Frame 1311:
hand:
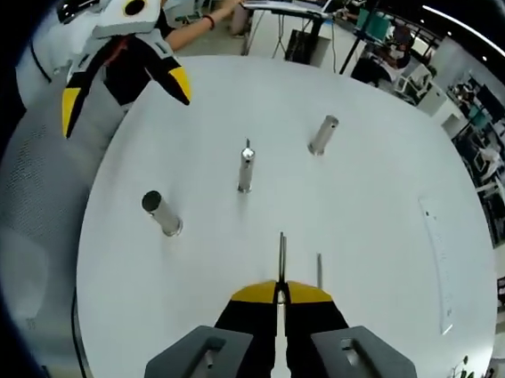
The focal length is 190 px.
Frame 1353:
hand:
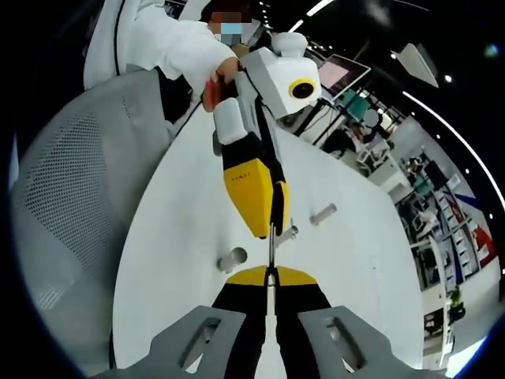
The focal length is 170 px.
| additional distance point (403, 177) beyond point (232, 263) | 228.2 centimeters |
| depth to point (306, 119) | 83.8 centimeters |
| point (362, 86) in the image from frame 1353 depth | 129.0 centimeters |
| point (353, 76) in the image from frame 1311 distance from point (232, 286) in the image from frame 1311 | 247.6 centimeters |
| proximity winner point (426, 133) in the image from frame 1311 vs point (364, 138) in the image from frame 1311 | point (364, 138) in the image from frame 1311 |
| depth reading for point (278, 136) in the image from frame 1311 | 28.4 centimeters |
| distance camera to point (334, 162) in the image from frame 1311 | 27.2 centimeters |
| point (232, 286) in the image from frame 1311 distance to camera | 17.3 centimeters |
